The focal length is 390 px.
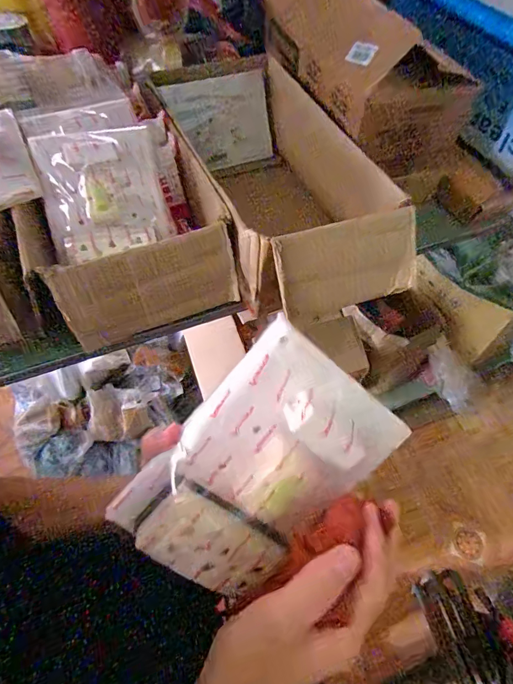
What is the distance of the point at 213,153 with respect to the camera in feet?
2.422

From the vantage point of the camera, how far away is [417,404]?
1132 mm

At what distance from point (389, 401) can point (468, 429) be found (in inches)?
19.90

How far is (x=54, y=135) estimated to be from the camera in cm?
48.1

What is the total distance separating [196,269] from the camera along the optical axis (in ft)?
1.553

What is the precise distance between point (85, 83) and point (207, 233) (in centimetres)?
31.4

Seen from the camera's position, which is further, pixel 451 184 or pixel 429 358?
pixel 429 358

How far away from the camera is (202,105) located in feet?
2.264

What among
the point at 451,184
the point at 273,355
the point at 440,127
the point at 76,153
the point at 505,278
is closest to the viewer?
the point at 273,355

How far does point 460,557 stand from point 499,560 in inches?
5.10

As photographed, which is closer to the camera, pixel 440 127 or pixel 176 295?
pixel 176 295

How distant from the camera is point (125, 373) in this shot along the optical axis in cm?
97.8

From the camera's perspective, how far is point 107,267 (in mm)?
430

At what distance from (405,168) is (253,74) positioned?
30.1 cm

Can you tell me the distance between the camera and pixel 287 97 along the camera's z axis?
693mm

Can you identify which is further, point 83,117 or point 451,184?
point 451,184

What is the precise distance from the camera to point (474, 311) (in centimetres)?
99.3

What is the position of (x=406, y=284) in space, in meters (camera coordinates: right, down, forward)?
(0.193, -0.074, 0.506)

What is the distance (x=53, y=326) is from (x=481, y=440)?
1431 mm

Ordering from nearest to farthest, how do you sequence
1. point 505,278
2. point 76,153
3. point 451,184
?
point 76,153, point 451,184, point 505,278

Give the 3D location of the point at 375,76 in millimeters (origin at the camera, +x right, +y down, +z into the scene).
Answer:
(159, -354, 532)

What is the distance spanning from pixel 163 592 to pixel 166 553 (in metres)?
0.165

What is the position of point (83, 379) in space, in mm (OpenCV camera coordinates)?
(-416, 91, 951)
